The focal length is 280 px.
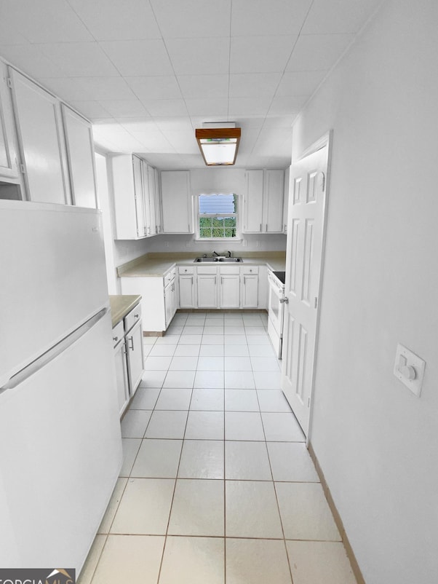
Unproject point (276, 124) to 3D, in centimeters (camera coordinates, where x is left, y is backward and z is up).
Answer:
(-51, -250, 148)

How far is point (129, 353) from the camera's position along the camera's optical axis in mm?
2446

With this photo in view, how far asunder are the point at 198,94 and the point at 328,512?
2.68 meters

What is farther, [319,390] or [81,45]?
[319,390]

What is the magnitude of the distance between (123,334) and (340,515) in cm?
183

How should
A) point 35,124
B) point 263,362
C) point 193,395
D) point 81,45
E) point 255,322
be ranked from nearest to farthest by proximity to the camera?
point 81,45 → point 35,124 → point 193,395 → point 263,362 → point 255,322

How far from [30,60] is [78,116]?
2.37 ft

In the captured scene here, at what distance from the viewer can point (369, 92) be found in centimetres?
119

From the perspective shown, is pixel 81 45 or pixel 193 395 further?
pixel 193 395

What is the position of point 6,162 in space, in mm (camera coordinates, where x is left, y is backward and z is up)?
(1093, -1434, 668)

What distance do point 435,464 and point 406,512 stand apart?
0.91 ft

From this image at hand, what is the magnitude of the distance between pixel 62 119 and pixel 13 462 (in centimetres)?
204

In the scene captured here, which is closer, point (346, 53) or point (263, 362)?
point (346, 53)

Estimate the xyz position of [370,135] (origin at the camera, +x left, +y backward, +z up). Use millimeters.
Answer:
(-640, -1196, 659)

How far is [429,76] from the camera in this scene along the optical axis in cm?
84

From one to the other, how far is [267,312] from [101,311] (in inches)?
147

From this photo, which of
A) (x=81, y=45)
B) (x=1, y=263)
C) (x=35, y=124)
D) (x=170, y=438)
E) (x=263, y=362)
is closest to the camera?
(x=1, y=263)

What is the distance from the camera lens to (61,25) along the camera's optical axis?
119 centimetres

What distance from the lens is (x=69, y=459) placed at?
1.17 meters

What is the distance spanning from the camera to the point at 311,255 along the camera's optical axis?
199cm

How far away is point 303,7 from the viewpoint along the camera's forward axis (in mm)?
1107

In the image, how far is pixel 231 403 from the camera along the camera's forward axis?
2582mm

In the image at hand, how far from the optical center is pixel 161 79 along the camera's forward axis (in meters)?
1.66
